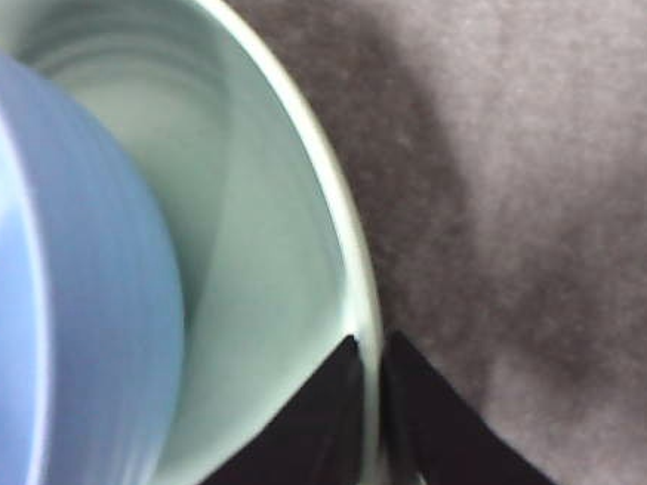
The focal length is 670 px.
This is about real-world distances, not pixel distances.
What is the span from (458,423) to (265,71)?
0.239ft

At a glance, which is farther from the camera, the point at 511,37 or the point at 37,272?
the point at 511,37

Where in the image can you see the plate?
[310, 163]

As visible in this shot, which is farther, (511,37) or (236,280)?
(236,280)

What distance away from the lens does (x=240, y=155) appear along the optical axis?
0.152 metres

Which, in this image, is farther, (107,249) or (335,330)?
(335,330)

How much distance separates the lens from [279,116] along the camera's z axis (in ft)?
0.470

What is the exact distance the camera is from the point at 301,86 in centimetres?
15.4

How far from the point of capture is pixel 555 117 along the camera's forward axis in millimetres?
122

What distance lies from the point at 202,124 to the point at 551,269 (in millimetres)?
85

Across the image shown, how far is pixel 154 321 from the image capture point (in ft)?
0.416

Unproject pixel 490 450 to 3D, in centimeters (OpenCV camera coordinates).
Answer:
(2.0, 2.5, 8.2)

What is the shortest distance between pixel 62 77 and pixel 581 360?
14.1 cm

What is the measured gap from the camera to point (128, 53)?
16.4 centimetres

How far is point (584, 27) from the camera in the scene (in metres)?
0.118

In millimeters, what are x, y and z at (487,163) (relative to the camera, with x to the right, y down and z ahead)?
(32, -16, 129)

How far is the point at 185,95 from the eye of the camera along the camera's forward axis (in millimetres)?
159

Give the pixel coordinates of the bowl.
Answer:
[28, 318]

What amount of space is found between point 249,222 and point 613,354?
0.080 metres
